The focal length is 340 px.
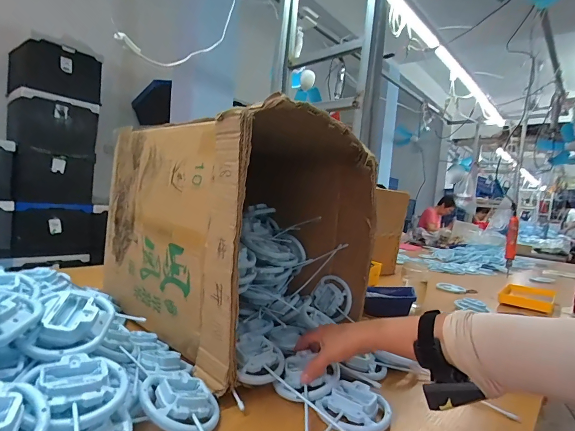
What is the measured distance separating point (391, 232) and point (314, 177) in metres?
0.68

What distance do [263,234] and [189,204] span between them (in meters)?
0.25

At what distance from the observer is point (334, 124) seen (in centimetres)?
56.6

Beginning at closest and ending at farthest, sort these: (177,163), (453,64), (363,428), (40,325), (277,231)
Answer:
(40,325) < (363,428) < (177,163) < (277,231) < (453,64)

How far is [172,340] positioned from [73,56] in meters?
2.53

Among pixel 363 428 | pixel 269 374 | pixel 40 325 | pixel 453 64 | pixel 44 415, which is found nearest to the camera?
pixel 44 415

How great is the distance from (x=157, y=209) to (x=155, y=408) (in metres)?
0.33

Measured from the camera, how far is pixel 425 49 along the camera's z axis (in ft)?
3.67

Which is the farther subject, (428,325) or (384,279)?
(384,279)

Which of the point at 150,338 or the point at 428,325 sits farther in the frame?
the point at 150,338

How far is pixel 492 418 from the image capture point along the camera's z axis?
500 mm

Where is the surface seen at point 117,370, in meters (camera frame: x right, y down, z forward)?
(-0.198, 0.180, 0.390)

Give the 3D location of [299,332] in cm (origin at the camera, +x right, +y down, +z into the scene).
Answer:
(2.3, 23.0, 65.8)

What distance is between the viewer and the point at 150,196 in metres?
0.63

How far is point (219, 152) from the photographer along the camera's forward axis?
466 millimetres

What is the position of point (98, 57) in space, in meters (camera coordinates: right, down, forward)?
(-1.338, -1.120, 2.379)

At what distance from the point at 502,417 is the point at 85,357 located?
0.57 m

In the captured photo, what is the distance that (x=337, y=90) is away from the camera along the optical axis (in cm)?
147.5

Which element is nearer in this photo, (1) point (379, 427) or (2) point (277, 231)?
(1) point (379, 427)

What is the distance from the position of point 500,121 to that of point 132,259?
2.27 meters

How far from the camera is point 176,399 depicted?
40.4cm

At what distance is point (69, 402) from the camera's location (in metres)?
0.32

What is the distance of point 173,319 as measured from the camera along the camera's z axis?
57.5 cm
